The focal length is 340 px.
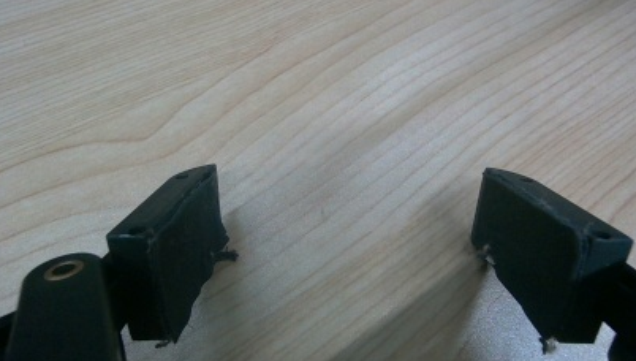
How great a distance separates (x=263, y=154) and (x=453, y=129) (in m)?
0.068

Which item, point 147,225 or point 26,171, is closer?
point 147,225

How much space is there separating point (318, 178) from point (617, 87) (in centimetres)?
12.2

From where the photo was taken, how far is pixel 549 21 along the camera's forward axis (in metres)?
0.149

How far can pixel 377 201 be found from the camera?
0.360 ft

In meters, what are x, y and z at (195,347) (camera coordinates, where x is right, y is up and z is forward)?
(-0.033, -0.044, 0.091)

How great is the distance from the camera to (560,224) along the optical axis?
0.064m

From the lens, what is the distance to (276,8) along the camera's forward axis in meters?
0.151

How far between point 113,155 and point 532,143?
0.146 metres

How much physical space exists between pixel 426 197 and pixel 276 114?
6.0 centimetres

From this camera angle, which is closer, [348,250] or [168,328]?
[168,328]

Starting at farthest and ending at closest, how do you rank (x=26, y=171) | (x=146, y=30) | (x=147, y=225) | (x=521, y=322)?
(x=146, y=30)
(x=26, y=171)
(x=521, y=322)
(x=147, y=225)

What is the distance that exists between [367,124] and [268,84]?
0.136 ft

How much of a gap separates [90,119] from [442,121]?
0.420 feet

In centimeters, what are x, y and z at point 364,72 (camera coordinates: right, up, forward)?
(1.8, 4.3, 13.5)

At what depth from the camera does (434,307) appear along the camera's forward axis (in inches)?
3.77

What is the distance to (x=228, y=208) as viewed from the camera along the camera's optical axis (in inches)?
4.28

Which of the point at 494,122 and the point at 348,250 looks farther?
the point at 494,122

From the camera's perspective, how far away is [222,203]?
0.358 ft

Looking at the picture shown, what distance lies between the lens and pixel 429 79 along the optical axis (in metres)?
0.133

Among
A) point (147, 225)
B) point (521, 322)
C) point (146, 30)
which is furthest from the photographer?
point (146, 30)

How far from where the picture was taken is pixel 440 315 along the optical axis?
0.311ft

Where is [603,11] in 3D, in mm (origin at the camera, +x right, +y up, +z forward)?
(127, 75, 151)
